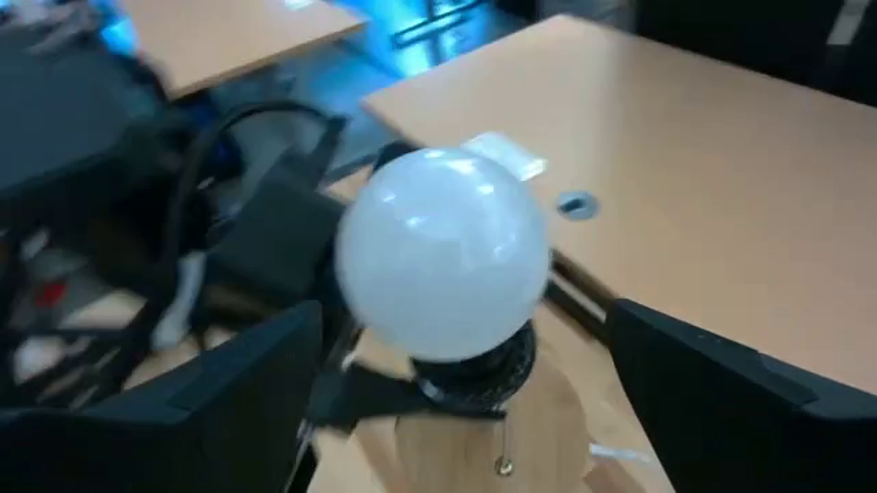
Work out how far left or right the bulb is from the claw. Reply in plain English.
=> My estimate is 0.3 inches to the left.
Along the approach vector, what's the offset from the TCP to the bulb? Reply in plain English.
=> Close to 0.4 inches.
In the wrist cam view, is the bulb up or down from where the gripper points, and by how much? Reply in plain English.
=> Nudge it 0.6 inches up.
